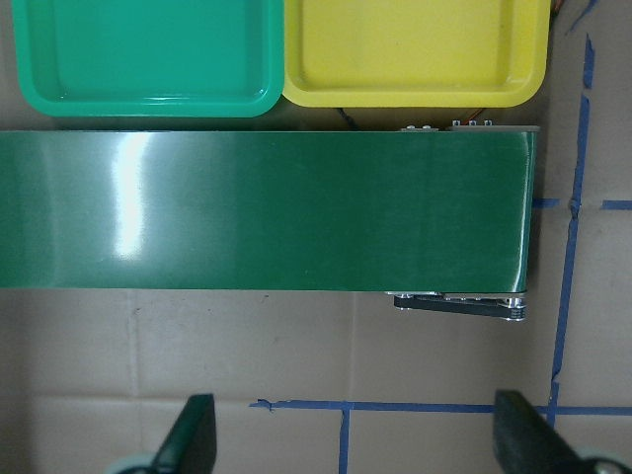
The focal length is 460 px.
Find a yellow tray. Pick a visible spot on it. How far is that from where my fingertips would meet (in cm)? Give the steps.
Where the fingertips would meet: at (352, 405), depth: about 16.0 cm
Yellow tray: at (356, 53), depth: about 46.4 cm
Forward = object depth - fingertip depth = 46.4 - 16.0 = 30.4 cm
Right of the fingertips: about 2.5 cm
Down from the fingertips: about -24.4 cm
Straight-line distance = sqrt(forward^2 + right^2 + down^2) = sqrt(30.4^2 + 2.5^2 + (-24.4)^2) = 39.1 cm
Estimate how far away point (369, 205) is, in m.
0.421
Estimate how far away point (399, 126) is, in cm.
47.8
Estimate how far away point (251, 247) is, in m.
0.428
